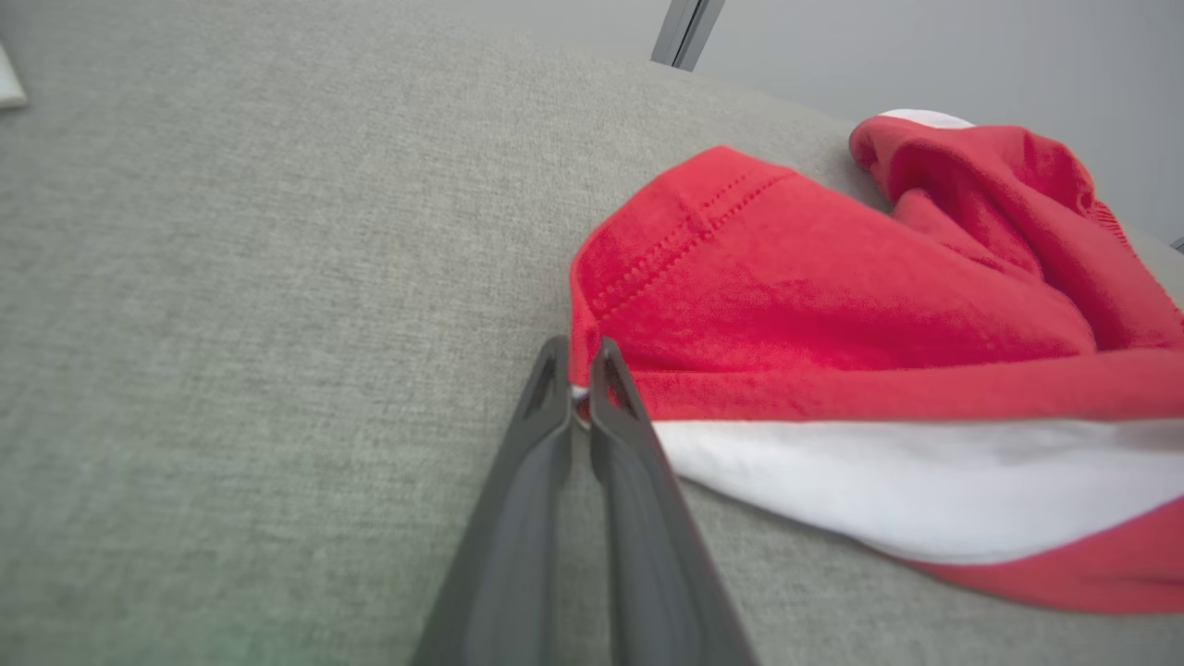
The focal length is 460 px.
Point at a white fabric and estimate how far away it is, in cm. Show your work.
Pixel: (951, 493)
Edge pixels: (919, 423), (919, 560)
Apparent size = 560 - 423 = 137 px
Real size ≈ 3.0 cm
Depth = focal length * real size / apparent size = 460 * 3.0 / 137 = 10.1 cm
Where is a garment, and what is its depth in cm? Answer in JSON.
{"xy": [906, 368], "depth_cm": 11.0}
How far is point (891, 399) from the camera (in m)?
0.101
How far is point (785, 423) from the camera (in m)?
0.101
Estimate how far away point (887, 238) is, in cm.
11.0
